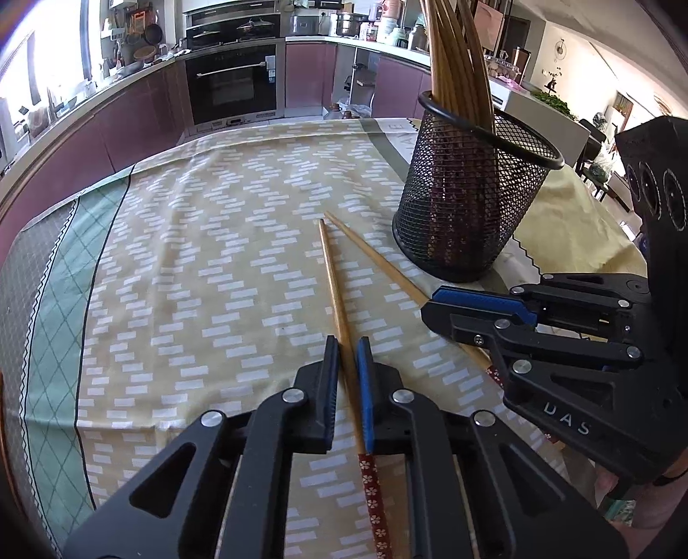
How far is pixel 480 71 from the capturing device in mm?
115

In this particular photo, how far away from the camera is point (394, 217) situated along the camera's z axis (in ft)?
0.616

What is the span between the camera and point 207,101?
160.1 centimetres

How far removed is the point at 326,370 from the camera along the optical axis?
93mm

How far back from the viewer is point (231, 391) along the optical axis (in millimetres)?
108

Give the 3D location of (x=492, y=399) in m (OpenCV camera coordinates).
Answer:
(0.079, 0.065, 0.115)

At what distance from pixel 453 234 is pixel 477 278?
0.044m

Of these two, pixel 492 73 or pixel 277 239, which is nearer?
pixel 277 239

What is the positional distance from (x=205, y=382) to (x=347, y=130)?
0.912 ft

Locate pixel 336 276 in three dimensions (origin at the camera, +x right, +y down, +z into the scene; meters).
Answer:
(-0.005, -0.001, 0.154)

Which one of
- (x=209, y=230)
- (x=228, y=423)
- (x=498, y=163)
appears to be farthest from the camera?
(x=209, y=230)

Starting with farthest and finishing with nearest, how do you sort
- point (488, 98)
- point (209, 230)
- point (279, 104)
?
point (279, 104), point (209, 230), point (488, 98)

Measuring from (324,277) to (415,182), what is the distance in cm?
7.6

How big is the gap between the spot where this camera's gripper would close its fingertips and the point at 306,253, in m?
0.064

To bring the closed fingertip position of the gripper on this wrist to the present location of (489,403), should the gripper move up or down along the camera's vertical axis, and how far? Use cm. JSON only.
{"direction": "down", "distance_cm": 3.2}

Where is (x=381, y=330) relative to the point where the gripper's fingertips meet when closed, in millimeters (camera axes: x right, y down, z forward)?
(19, -8, 5)

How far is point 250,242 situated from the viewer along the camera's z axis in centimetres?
16.3

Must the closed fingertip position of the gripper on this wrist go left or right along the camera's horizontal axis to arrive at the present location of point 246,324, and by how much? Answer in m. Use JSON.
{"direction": "left", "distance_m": 0.051}

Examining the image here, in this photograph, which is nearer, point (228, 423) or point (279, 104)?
point (228, 423)

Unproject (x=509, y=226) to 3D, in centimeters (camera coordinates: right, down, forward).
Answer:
(9.2, -2.9, 12.6)

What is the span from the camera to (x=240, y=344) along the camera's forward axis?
0.123 meters

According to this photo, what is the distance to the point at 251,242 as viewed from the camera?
16.3 centimetres

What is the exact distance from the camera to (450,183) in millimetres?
119

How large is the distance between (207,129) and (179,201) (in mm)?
2294

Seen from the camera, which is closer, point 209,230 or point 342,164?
point 209,230

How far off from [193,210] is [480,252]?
0.669 ft

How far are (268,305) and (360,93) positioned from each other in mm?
1695
